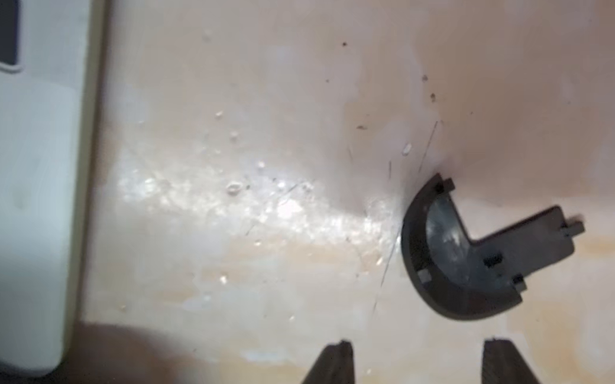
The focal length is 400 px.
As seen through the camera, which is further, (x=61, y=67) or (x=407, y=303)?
(x=407, y=303)

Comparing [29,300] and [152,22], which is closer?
[152,22]

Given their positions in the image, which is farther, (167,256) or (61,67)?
(167,256)

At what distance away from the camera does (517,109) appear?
10.4 centimetres

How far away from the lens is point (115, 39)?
0.384ft

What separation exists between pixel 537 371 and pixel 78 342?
0.164m

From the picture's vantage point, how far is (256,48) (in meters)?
0.111

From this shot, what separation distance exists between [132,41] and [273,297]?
83mm

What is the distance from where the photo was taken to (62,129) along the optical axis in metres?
0.121

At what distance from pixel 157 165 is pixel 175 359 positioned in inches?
2.73

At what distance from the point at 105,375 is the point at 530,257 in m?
0.153

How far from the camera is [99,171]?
0.441 feet

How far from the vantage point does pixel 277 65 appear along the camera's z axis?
112 mm

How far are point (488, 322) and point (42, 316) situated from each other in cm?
14.2

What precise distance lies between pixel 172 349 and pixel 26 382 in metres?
0.041

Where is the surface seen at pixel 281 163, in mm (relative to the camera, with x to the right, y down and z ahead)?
(-6, -8, 124)

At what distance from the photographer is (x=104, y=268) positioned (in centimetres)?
14.9

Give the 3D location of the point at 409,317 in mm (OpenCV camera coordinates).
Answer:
(37, 42, 141)

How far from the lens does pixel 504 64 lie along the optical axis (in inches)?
3.94

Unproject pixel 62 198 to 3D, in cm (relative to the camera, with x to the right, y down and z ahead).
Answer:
(-6.3, 0.1, 12.9)

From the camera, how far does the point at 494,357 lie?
0.277ft
